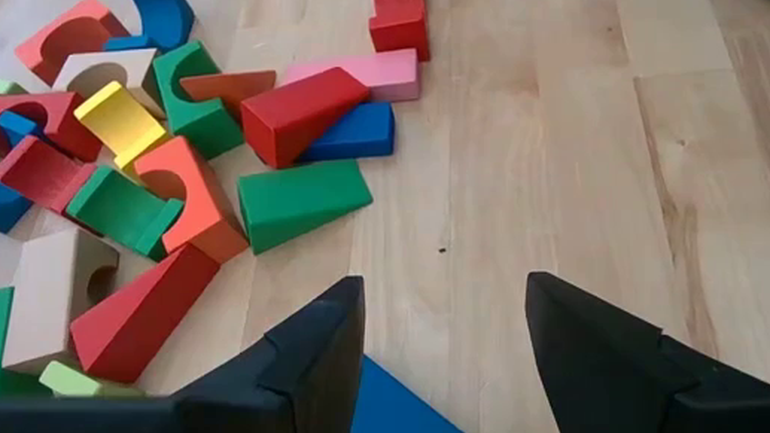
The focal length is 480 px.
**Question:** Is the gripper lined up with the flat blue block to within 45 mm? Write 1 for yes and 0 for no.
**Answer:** 0

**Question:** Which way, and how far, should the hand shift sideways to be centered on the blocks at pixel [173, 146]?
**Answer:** 122 mm left

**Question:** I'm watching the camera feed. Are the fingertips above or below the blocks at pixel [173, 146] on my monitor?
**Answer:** below

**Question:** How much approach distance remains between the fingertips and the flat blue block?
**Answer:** 45 mm

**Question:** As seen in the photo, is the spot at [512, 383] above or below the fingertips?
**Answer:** below

